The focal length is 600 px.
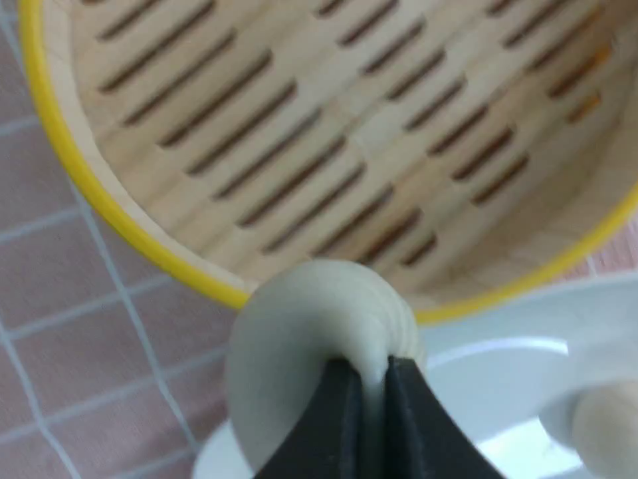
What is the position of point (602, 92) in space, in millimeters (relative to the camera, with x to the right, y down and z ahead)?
(103, -54, 216)

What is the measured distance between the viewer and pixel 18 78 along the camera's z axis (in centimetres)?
22.4

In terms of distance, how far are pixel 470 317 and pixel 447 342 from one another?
0.049 ft

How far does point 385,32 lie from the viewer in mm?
214

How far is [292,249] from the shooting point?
0.218 m

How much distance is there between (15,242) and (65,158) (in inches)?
2.91

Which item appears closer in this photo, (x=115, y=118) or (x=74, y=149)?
(x=74, y=149)

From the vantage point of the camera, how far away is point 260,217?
0.217 metres

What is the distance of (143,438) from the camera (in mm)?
249

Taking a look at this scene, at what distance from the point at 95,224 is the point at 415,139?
0.412 feet

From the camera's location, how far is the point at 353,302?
110 mm

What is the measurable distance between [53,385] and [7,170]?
0.277 feet

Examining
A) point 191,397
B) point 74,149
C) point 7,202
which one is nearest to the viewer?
point 74,149

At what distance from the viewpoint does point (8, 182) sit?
0.228 metres

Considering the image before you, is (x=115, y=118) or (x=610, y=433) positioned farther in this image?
(x=610, y=433)

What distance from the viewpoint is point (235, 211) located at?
0.701ft

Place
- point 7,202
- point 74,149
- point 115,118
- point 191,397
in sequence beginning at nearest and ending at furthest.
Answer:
point 74,149 → point 115,118 → point 7,202 → point 191,397

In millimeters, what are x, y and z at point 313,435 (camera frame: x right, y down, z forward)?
(-1, 28, 86)

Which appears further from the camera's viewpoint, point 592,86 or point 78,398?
point 78,398

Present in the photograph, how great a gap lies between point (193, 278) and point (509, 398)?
15.9 centimetres

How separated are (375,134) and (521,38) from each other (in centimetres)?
6.6

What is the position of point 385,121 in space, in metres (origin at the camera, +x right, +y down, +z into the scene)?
(0.024, -0.043, 0.216)

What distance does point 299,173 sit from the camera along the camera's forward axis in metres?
0.216
